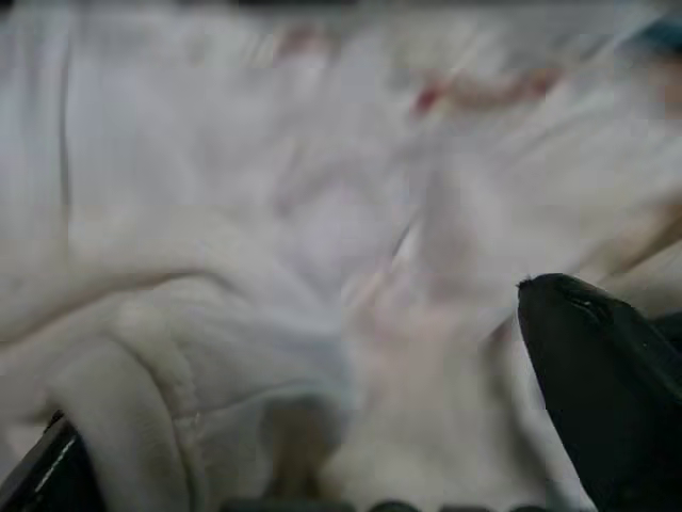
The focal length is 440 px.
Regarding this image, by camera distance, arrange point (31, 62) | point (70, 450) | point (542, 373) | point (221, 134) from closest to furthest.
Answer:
point (70, 450) → point (542, 373) → point (221, 134) → point (31, 62)

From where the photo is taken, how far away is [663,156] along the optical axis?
0.230 meters

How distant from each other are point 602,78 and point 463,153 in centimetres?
11.6

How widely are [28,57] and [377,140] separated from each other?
264 millimetres

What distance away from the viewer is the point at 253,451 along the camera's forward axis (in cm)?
7.6

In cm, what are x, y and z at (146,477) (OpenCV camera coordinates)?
(-2.9, 3.3, 6.3)

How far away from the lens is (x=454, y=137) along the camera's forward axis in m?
0.257

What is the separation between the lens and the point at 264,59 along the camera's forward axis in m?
0.347

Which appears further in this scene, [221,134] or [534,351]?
[221,134]

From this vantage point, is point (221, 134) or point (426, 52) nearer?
point (221, 134)

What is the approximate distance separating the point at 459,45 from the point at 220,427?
336 millimetres

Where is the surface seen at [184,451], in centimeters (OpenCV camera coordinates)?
(-2.5, 3.1, 6.7)

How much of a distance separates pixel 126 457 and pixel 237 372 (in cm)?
2.1

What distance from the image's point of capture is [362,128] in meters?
0.261

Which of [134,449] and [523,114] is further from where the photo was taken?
[523,114]

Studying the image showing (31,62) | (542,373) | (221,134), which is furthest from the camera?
(31,62)

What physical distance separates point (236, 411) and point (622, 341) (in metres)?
0.065

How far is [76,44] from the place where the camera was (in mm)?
313

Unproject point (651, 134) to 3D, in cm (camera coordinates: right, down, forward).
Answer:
(17.2, -6.8, 24.0)

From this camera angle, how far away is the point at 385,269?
18.8cm

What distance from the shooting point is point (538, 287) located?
0.306 ft

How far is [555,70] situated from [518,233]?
5.74 inches

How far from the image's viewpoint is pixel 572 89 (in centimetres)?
26.7
